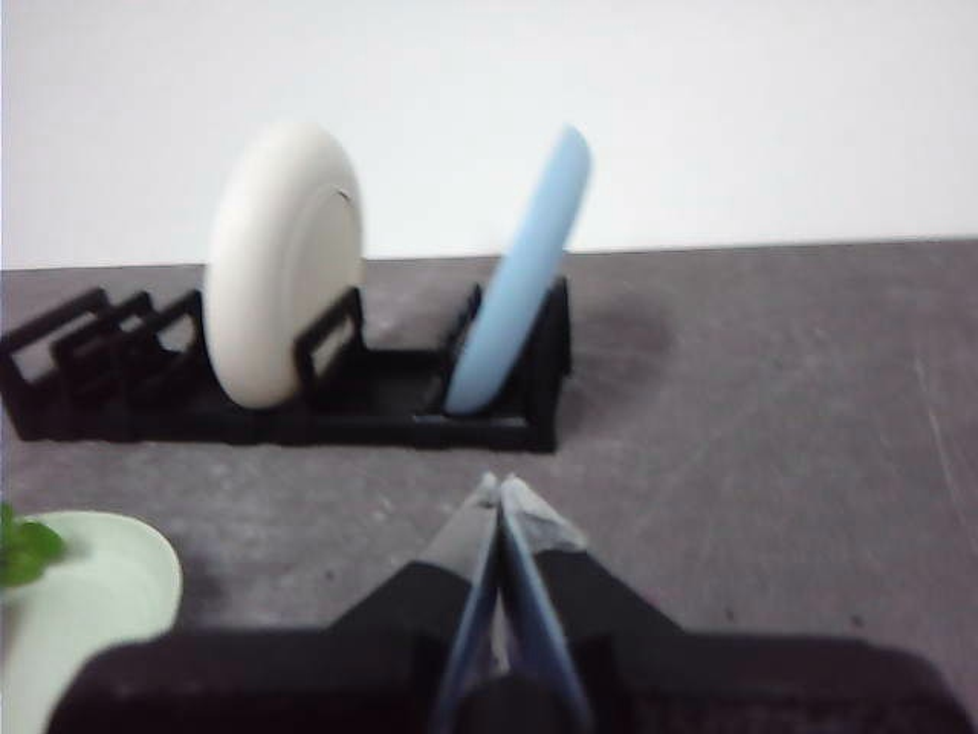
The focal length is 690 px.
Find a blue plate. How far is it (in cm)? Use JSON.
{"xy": [527, 276], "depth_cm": 35.9}
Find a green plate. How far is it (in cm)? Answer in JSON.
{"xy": [93, 597], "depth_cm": 35.9}
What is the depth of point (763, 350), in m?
0.528
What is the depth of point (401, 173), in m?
0.777
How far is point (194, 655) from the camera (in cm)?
5.5
